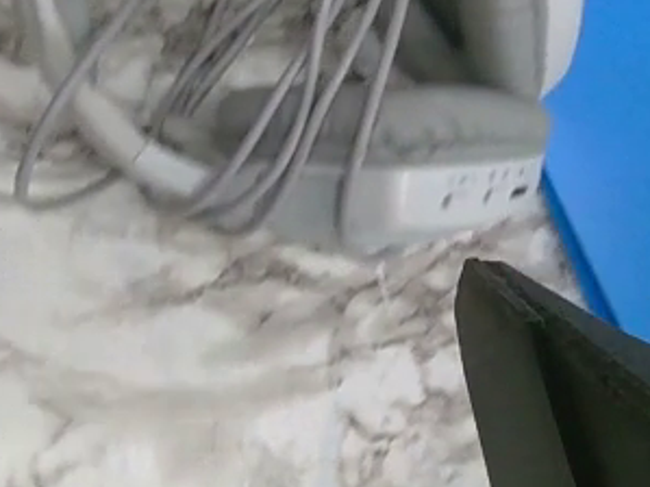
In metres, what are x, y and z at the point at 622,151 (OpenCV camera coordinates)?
(0.142, -0.045, 0.417)

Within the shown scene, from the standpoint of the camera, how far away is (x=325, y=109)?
25.4 centimetres

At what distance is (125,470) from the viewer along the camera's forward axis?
0.323 meters

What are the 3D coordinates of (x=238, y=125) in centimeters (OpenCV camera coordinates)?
(-2.9, -3.9, 27.7)

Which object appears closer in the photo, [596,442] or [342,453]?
[596,442]

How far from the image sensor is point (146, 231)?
315 mm

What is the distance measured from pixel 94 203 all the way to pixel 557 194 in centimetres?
21.3

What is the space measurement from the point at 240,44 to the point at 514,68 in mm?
102

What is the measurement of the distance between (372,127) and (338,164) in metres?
0.015

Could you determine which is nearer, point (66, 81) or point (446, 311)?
point (66, 81)

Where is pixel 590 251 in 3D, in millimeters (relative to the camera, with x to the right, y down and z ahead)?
(123, 3, 410)

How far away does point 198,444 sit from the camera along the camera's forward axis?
0.336m

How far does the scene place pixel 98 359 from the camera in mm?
312

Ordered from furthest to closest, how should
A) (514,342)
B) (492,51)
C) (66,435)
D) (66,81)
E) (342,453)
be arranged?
(342,453) > (66,435) > (492,51) > (66,81) > (514,342)

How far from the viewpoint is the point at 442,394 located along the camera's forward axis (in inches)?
15.47

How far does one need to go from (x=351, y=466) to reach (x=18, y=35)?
22.2 centimetres

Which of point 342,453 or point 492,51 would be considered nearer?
point 492,51

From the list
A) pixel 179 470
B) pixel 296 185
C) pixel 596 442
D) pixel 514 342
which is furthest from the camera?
pixel 179 470

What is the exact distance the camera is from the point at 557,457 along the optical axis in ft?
0.347

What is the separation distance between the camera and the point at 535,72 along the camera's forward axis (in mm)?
300

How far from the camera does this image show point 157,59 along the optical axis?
0.308 m

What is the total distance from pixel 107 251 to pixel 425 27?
13.9cm

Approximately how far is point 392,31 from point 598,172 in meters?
0.195
